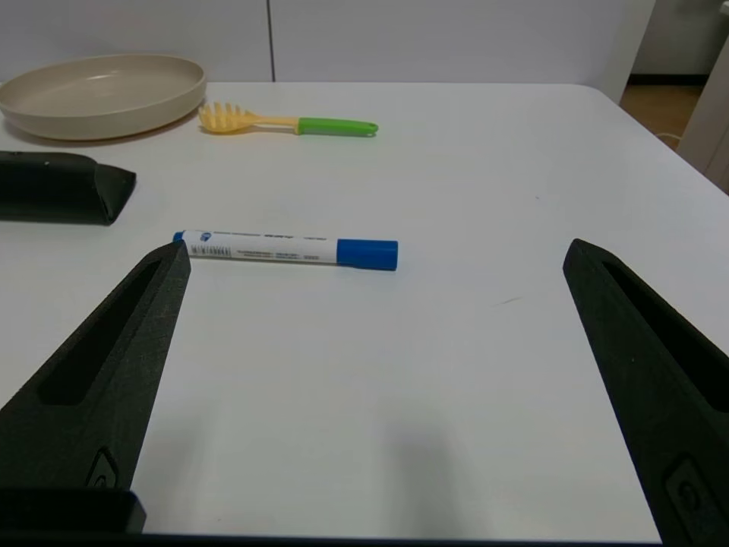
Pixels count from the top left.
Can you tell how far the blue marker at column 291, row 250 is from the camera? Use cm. Approximately 32.4cm.
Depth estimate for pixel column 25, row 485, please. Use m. Approximately 0.065m.
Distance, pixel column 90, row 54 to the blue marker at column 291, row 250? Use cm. Approximately 48.5cm.
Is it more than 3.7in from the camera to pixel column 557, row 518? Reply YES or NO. YES.
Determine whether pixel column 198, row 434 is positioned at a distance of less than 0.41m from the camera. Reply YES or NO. YES.
